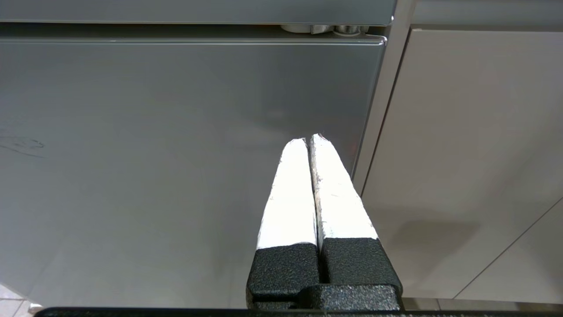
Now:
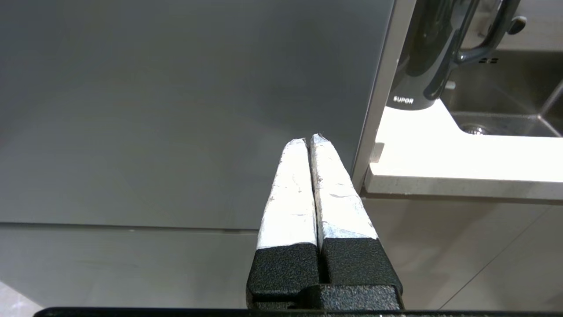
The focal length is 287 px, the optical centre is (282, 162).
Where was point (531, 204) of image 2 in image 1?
out of view
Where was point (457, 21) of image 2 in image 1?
out of view
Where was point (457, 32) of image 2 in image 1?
out of view
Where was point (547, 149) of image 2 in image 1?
out of view
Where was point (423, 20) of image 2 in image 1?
out of view
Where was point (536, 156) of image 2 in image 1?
out of view
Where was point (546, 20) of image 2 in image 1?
out of view
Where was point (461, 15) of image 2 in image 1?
out of view
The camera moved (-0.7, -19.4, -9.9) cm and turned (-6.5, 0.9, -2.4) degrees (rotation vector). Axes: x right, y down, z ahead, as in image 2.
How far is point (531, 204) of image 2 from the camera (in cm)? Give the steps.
Match in image 1: out of view, so can't triangulate
Depth ≈ 43.7 cm
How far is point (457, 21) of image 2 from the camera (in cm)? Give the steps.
Match in image 1: out of view, so can't triangulate
Depth ≈ 40.7 cm
